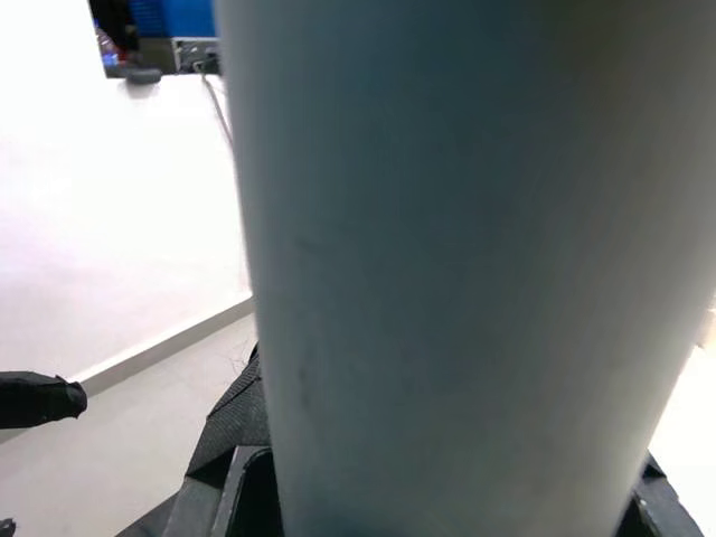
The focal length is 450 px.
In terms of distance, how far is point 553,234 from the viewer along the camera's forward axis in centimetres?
4.5

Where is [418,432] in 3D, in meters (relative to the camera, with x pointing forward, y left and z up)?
(0.053, -0.007, -0.020)

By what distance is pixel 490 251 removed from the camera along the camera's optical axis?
0.045m

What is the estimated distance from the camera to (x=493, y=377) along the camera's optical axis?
4.9 cm

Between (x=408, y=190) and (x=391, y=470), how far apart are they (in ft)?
0.113

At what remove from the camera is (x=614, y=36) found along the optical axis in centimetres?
4.1

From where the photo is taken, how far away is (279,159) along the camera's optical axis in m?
0.047

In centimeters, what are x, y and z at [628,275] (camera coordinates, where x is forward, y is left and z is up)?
(4.6, -2.7, -0.1)

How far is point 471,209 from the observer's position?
0.044 m

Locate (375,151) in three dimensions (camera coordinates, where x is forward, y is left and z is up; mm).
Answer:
(44, -1, 11)

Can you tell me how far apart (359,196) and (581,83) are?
0.023 metres

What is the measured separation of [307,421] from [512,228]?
34mm

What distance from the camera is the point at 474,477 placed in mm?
55

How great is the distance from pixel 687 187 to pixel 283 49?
4.2cm

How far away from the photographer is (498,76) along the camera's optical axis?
1.64 inches

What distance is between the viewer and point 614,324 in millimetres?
47

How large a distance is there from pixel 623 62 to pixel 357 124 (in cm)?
2.5

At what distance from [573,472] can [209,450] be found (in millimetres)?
50
